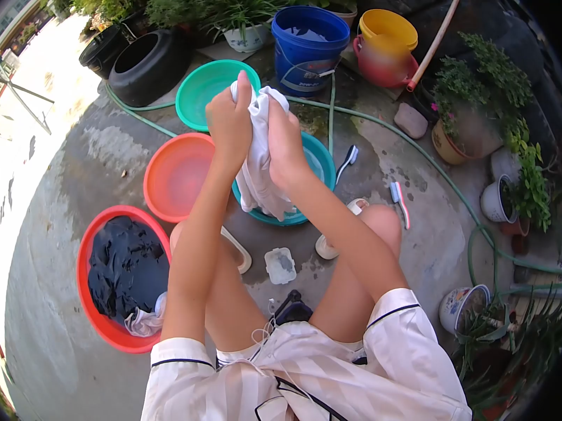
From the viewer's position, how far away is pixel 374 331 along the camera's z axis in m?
0.243

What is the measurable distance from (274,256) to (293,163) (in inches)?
22.80

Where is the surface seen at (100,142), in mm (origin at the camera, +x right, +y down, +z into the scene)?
(-1126, -430, 957)

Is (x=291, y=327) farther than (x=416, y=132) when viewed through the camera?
No

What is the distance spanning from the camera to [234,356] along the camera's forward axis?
39.0cm

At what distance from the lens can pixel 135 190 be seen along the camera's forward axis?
870 millimetres

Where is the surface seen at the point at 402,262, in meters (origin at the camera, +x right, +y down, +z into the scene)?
(0.488, 0.207, 0.743)

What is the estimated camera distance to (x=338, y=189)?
82.6cm

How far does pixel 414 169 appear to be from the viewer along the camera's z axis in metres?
0.849

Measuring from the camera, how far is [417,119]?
0.825 m

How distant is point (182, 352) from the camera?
0.632 feet

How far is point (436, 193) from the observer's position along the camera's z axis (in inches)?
31.87

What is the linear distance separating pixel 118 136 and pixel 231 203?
86.7cm

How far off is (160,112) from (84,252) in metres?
0.823

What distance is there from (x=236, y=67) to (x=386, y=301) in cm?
100.9

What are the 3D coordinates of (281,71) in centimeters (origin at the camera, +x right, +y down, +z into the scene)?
(1.3, -62.9, 83.0)

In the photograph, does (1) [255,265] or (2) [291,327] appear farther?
(1) [255,265]

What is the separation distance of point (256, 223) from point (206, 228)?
0.556 meters

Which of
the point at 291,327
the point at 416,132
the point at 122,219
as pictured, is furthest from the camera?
the point at 416,132

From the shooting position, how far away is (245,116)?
0.792 ft

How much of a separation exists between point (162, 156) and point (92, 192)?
0.644 metres

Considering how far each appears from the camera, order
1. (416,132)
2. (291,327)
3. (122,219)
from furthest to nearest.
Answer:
(416,132) > (122,219) > (291,327)
